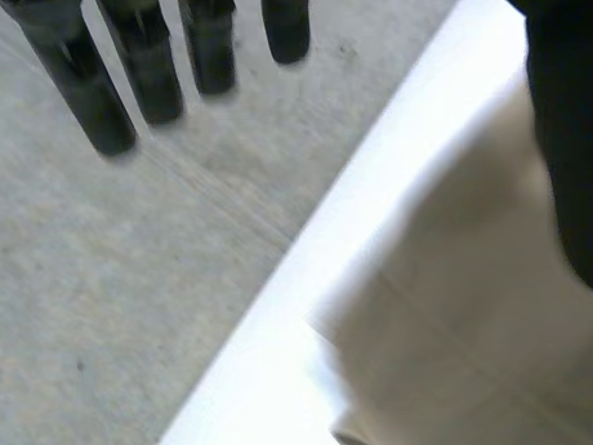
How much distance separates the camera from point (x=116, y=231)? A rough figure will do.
47 cm
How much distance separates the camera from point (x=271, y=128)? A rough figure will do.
53 cm
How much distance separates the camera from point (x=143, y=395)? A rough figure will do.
47 cm
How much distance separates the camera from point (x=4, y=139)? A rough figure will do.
45 cm
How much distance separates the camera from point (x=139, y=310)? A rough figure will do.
47 cm
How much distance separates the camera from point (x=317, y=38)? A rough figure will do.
56 cm
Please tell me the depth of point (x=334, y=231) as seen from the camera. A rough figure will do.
45 cm
